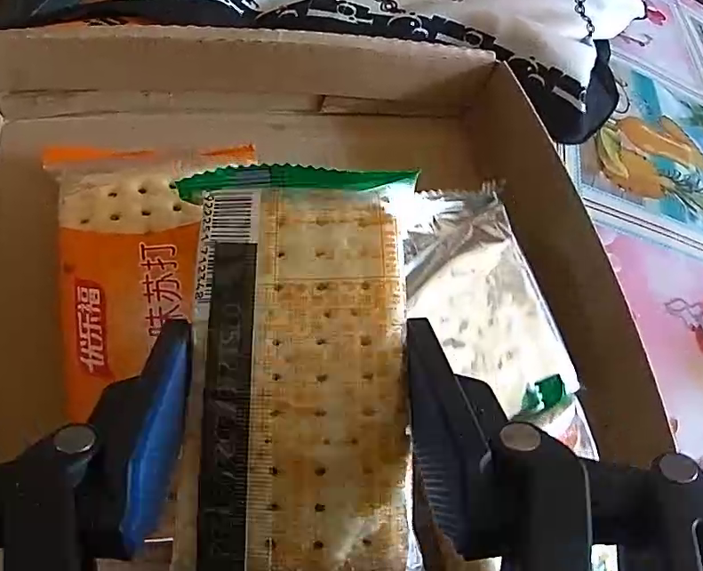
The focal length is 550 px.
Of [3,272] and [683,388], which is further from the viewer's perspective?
[683,388]

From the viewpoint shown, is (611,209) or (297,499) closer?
(297,499)

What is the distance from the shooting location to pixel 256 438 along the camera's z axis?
0.340 ft

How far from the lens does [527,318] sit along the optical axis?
160mm

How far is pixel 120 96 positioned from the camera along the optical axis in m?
0.175

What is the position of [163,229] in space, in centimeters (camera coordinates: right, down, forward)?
(-5.2, -1.5, 14.6)

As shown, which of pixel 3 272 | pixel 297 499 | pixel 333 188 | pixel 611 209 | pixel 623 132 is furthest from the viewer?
pixel 623 132

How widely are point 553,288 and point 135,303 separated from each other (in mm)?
139

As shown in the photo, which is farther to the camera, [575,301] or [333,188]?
[575,301]

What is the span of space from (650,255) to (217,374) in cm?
21.1

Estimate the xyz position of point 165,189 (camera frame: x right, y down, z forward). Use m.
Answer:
(-0.054, -0.027, 0.151)

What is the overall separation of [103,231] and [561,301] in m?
0.152

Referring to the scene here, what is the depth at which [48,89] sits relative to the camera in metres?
0.162

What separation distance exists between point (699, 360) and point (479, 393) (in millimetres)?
179

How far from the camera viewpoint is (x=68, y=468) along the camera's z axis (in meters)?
0.069

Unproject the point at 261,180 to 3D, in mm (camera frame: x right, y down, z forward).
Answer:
(-21, -25, 127)

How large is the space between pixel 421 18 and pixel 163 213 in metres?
0.148

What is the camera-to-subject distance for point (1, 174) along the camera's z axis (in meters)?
0.160

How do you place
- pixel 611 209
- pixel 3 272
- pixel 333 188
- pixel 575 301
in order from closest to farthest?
pixel 333 188
pixel 3 272
pixel 575 301
pixel 611 209

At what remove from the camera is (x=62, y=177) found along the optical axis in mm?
145

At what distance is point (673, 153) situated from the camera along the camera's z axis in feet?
0.902

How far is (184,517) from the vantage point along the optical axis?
97 mm

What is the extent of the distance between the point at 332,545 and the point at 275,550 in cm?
1.1
